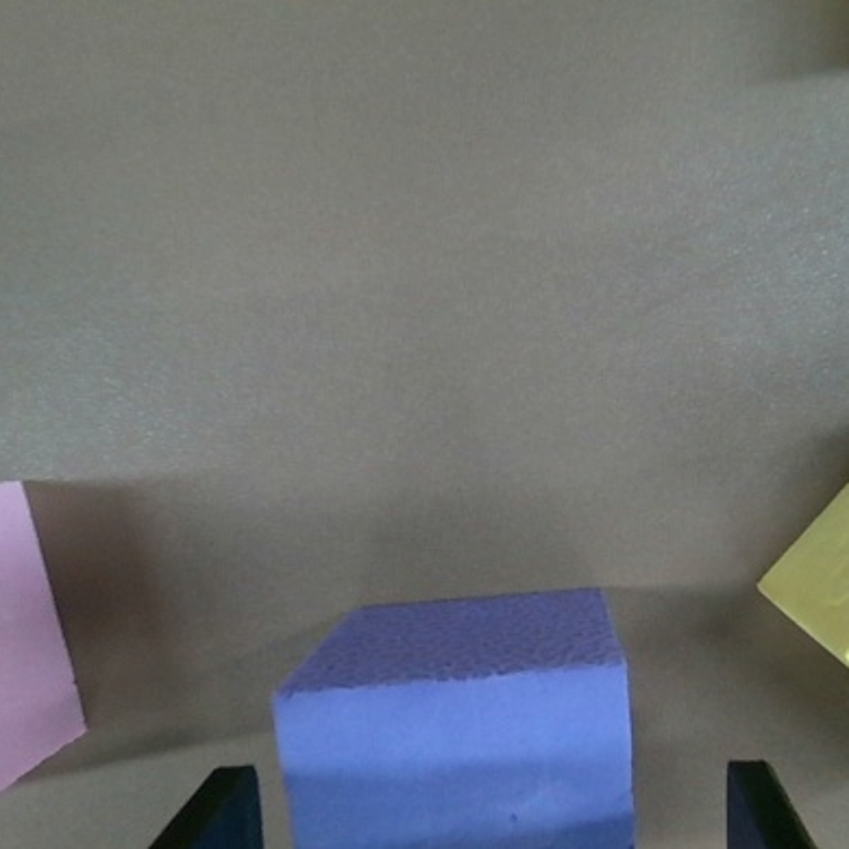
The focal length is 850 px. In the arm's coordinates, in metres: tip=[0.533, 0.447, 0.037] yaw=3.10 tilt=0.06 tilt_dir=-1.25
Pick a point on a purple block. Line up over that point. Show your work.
Purple block: at (458, 821)
Going straight down, the gripper lands at: (494, 782)
Error right in the picture: about -0.003 m
Error up in the picture: about 0.005 m, ignoring height (the point only appears below the landing spot because of the viewpoint)
Picture right, in the arm's axes = (cos(yaw), sin(yaw)) = (cos(3.10), sin(3.10)) = (-0.999, 0.042)
Picture up, in the arm's axes = (-sin(yaw), cos(yaw)) = (-0.042, -0.999)
Move = error right * picture right + error up * picture up = -0.003 * (-0.999, 0.042) + 0.005 * (-0.042, -0.999) = (0.003, -0.005) m
Target = tip + move = (0.533, 0.447) + (0.003, -0.005) = (0.536, 0.442) m
Length of the move = sqrt(0.003^2 + (-0.005)^2) = 0.006 m
Lined up before the move (within 0.02 m)? 0.006 < 0.02, so yes
